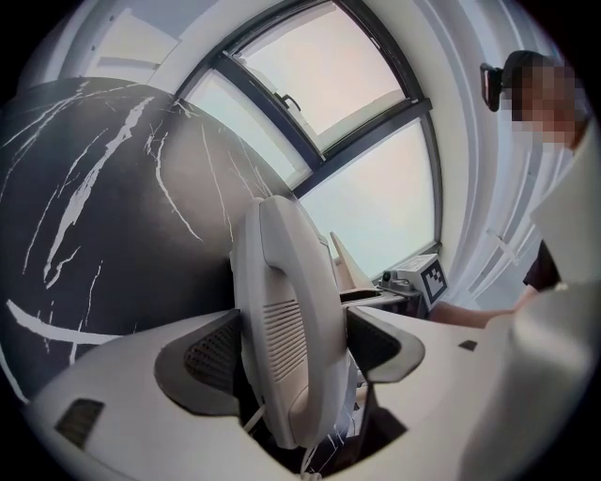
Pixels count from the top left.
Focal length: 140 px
how far away is the point at x=195, y=131 from the camera in this shot
Tell me briefly. Answer: 21.3 cm, roughly.
Compute the depth of the handset in camera coordinates. Tell me briefly. Write "N/A" for anything that's not in the picture. Answer: About 8.2 cm.
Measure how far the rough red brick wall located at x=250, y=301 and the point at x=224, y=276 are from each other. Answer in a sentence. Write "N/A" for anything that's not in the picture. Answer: N/A
Who's closer to the camera, the point at x=176, y=284 or the point at x=264, y=152? Tell me briefly. Answer: Going with the point at x=176, y=284.
